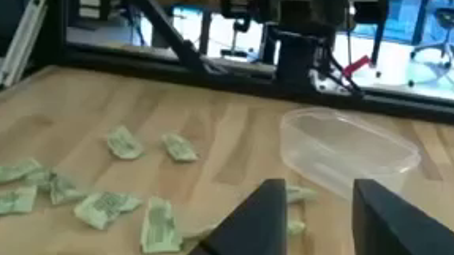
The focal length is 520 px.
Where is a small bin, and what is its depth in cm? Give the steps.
Location: (339, 151)
Opposite edges: (280, 127), (404, 180)
Apparent size = sqrt((404 - 280)^2 + (180 - 127)^2) = 135 px
Real size: about 13.8 cm
Distance = focal length * real size / apparent size = 520 * 13.8 / 135 = 53.2 cm
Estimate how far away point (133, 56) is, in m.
0.786
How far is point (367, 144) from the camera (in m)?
0.553
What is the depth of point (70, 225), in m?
0.396
